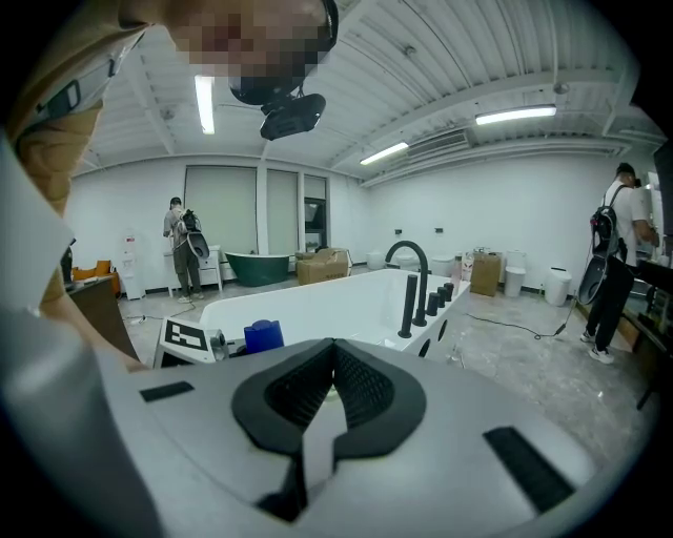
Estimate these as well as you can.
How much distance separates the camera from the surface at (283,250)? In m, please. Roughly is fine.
3.9

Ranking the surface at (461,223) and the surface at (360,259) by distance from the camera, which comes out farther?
surface at (360,259)

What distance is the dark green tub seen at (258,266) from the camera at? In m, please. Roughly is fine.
2.8

